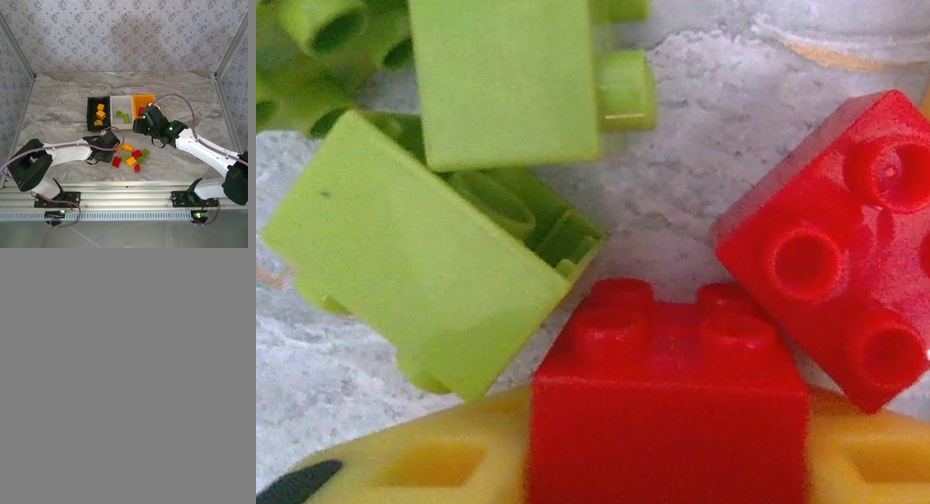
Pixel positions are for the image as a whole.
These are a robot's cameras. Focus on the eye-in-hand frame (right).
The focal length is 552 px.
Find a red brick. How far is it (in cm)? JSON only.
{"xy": [666, 428], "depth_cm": 6.2}
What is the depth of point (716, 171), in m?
0.090
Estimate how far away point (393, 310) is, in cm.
6.2
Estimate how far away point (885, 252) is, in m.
0.070
